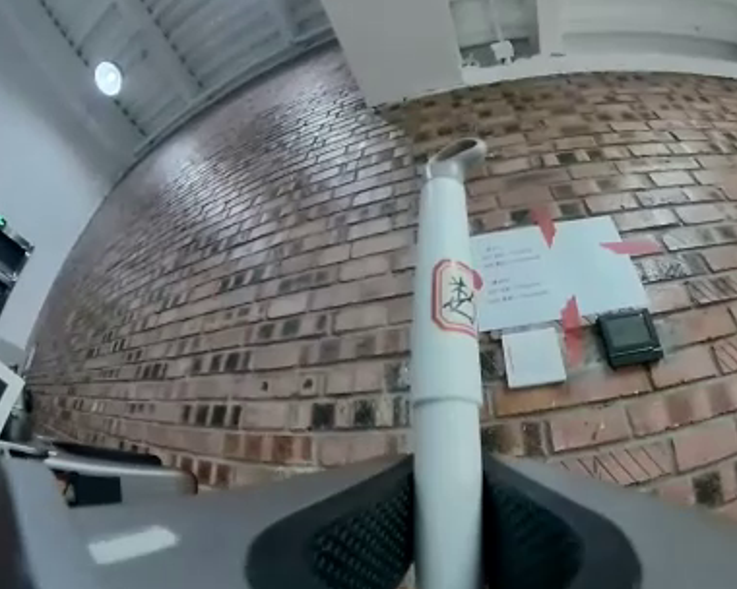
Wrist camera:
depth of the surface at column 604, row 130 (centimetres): 56.4
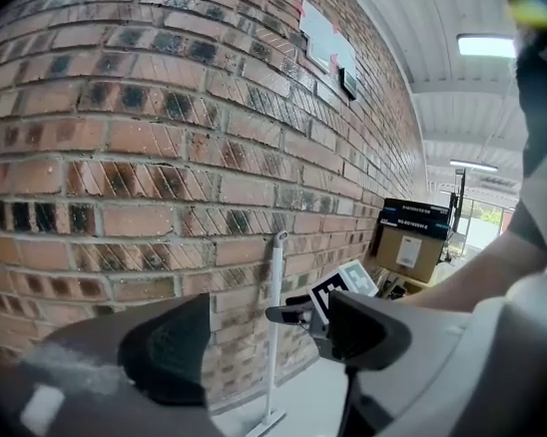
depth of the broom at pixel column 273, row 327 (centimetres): 33.1
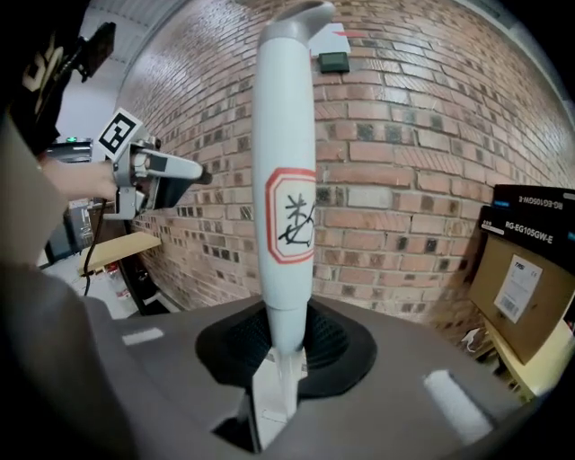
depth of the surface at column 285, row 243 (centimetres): 6.2
